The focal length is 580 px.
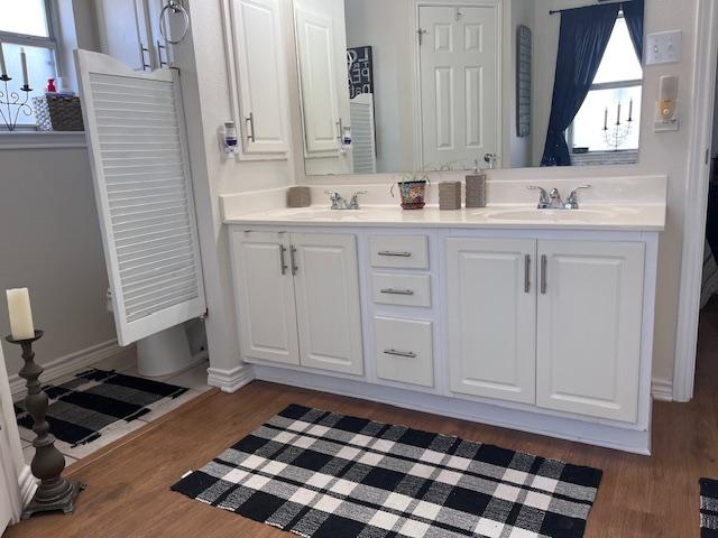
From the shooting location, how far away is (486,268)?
6.70 ft

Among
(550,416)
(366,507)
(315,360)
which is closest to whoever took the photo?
(366,507)

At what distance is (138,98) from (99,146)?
0.95 ft

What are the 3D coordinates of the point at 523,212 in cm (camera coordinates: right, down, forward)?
(66, -23, 233)

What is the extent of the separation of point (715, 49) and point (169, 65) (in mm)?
2097

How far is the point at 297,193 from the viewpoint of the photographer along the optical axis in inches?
116

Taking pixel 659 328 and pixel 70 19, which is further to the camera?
pixel 70 19

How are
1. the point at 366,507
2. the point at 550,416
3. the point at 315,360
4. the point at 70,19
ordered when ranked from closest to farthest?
the point at 366,507 < the point at 550,416 < the point at 315,360 < the point at 70,19

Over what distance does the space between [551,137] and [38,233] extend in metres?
2.44

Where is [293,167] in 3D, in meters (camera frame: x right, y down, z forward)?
(-0.34, -0.53, 3.02)

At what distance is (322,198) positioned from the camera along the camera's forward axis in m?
2.97

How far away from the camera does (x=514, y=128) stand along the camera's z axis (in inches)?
96.6

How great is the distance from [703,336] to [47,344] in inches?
134

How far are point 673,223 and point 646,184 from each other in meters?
0.18

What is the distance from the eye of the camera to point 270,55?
2760 mm

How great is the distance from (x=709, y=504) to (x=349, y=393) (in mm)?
1383

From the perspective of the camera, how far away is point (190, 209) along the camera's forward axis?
8.38 feet

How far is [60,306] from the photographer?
2955 millimetres

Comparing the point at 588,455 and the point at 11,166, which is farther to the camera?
the point at 11,166

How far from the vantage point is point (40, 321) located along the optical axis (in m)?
2.86

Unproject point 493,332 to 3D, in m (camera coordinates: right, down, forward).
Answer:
(0.48, 0.23, 2.08)

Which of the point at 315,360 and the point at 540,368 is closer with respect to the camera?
the point at 540,368

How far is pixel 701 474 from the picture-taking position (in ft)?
6.07
